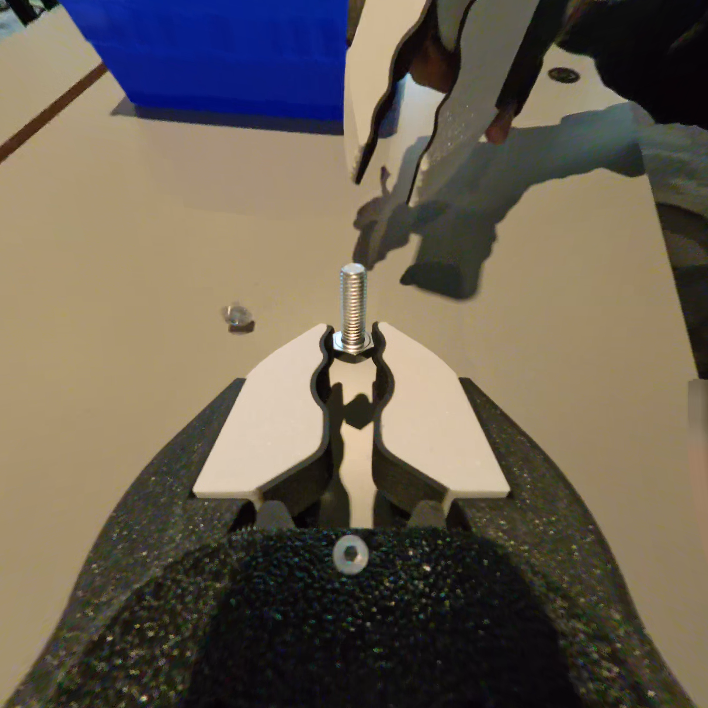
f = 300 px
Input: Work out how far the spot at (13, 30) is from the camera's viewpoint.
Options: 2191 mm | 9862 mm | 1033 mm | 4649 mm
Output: 2191 mm
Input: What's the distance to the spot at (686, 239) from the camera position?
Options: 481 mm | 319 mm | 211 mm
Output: 319 mm
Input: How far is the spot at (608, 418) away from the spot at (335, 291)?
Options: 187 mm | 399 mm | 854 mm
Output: 187 mm
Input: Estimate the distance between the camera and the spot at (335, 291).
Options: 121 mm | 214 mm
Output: 214 mm
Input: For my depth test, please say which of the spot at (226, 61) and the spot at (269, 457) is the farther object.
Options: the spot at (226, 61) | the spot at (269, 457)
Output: the spot at (226, 61)
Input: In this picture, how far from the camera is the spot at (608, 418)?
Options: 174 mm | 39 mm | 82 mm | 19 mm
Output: 174 mm
